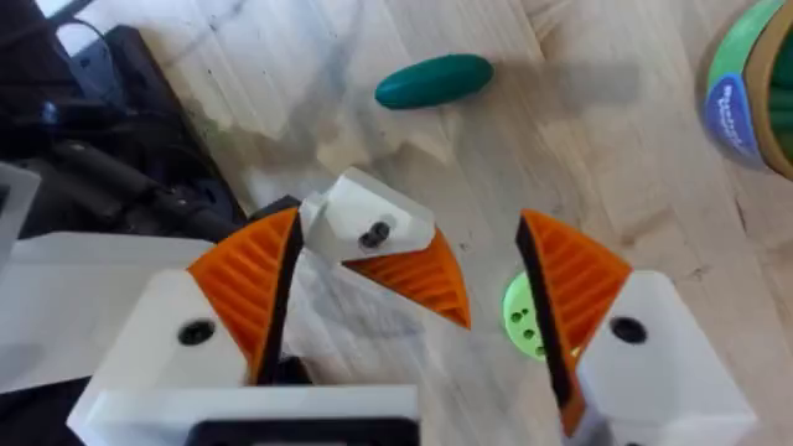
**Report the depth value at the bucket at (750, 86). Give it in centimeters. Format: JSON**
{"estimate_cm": 24.9}

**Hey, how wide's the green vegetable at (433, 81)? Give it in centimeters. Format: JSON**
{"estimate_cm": 3.3}

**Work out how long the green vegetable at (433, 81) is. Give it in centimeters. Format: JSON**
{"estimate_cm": 9.0}

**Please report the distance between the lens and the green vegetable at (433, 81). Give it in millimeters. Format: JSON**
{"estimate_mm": 327}

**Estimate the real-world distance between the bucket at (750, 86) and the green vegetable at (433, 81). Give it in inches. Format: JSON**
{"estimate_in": 7.4}

